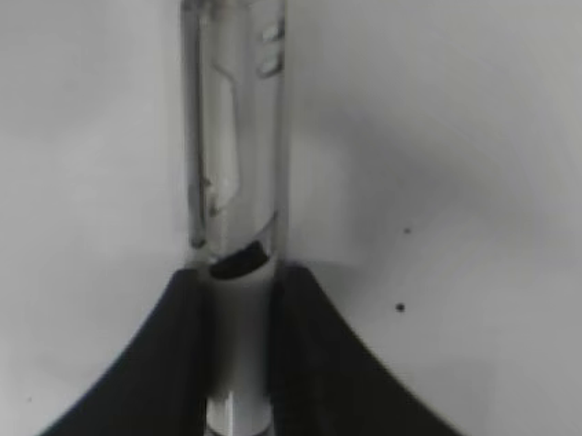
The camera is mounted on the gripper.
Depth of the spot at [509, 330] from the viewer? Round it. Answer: I'd say 12 centimeters.
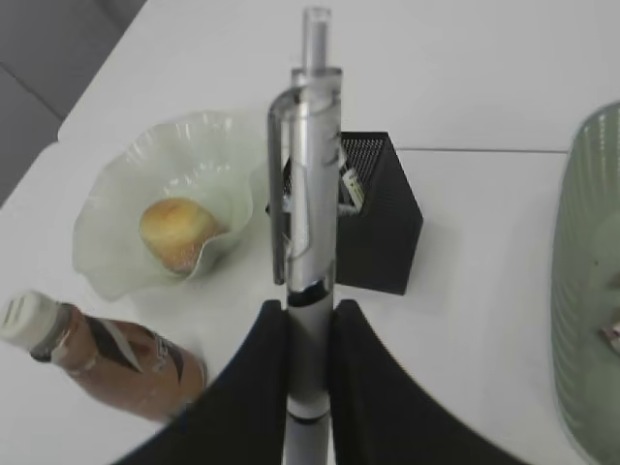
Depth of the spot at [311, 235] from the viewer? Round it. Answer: I'd say 10 centimeters.
